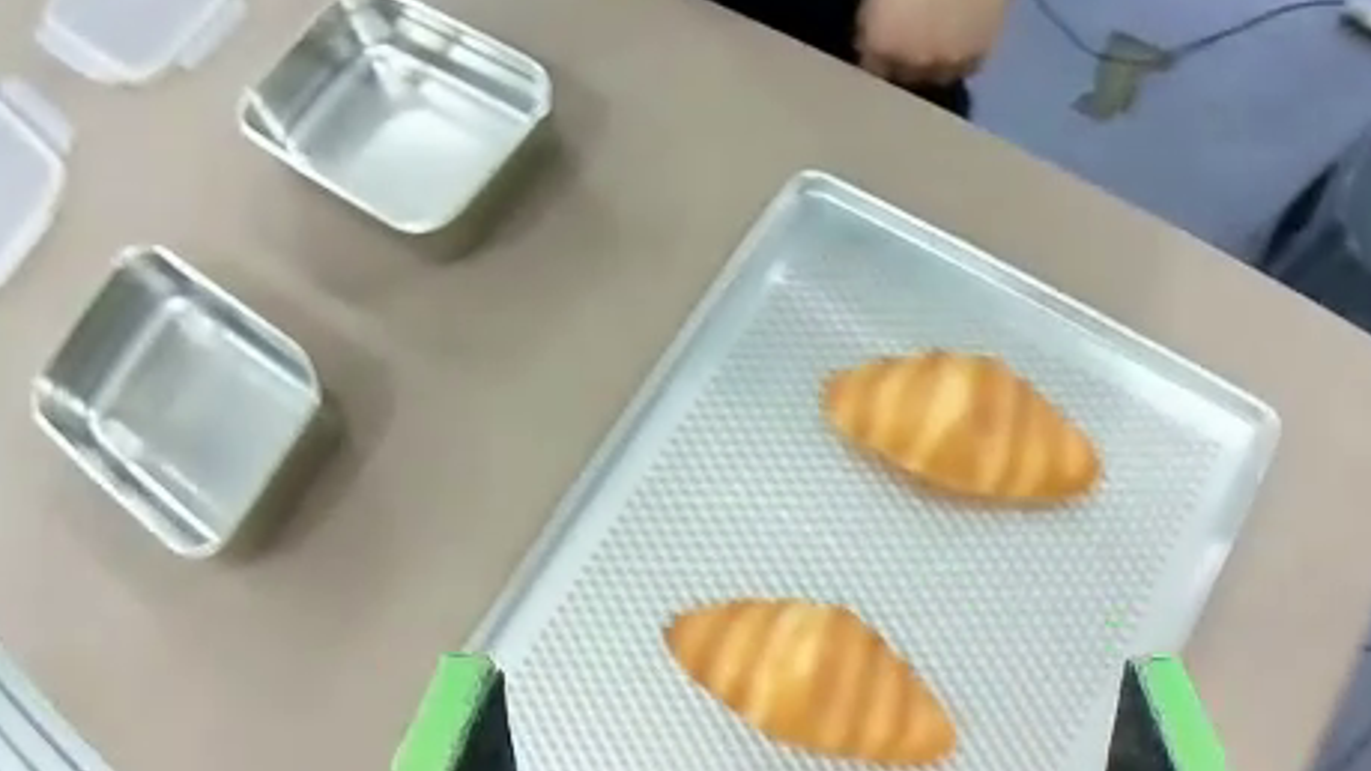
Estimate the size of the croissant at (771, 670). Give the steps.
True size ≈ 12.7 cm
Edges: (672, 652), (936, 700)
Apparent size = √((936 - 672)² + (700 - 652)²) = 268 px
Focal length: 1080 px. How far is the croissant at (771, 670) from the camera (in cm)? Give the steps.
Depth = focal length · true size / apparent size = 1080 · 12.7 / 268 = 51.2 cm
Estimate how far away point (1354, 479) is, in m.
0.56
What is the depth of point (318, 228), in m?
0.61
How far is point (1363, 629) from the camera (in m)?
0.53
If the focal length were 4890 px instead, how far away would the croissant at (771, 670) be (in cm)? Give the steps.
Depth = focal length · true size / apparent size = 4890 · 12.7 / 268 = 231.7 cm
